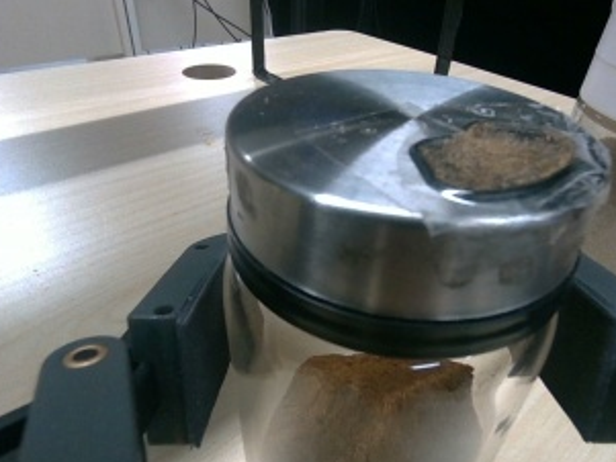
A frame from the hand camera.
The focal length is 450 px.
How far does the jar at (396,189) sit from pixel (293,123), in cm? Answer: 2.3 cm
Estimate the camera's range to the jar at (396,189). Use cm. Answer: 5.7 cm
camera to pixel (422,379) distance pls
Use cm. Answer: 6.3 cm
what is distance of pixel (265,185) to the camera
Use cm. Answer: 5.9 cm
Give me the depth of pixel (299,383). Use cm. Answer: 7.0 cm
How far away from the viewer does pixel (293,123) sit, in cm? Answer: 7.2 cm
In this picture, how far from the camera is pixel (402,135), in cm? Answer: 6.9 cm
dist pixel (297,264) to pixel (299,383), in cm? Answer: 2.1 cm
